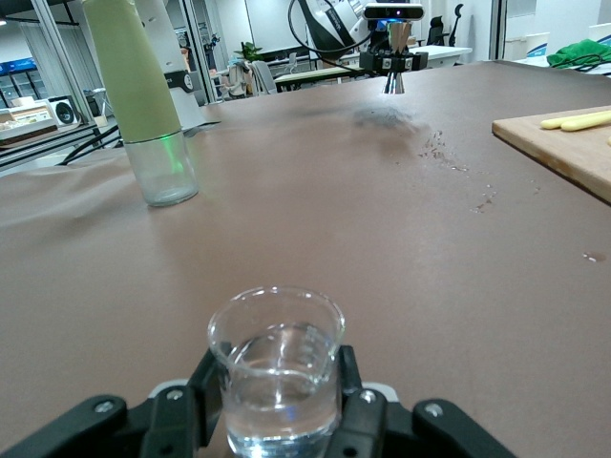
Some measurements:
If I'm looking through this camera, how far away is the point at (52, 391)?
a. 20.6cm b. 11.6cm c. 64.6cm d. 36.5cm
a
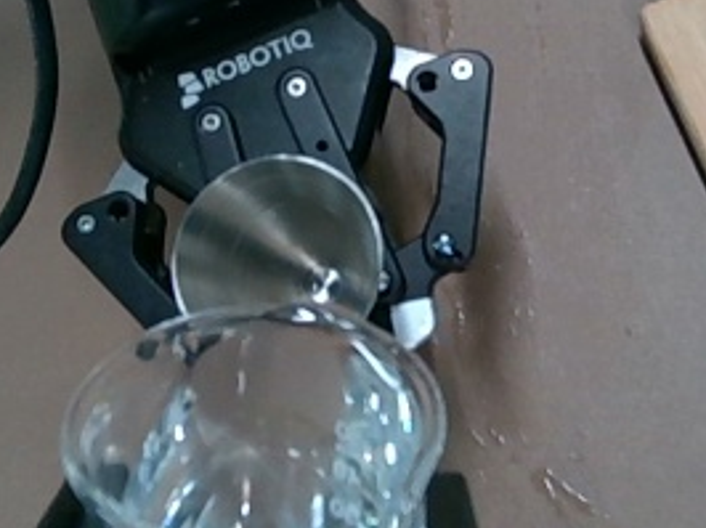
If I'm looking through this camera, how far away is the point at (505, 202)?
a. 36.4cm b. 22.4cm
a
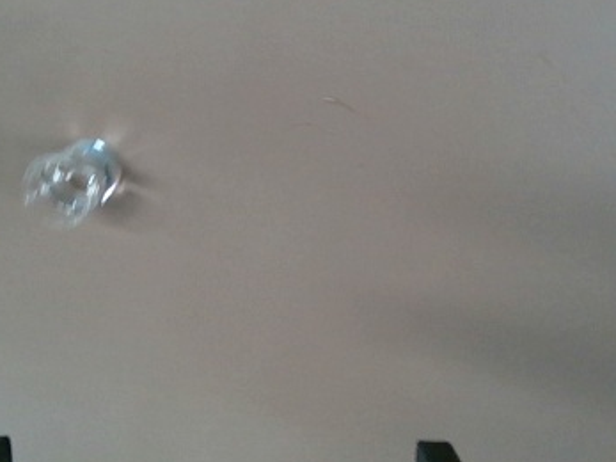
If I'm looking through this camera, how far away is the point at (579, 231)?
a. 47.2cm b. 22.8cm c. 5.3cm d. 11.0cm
a
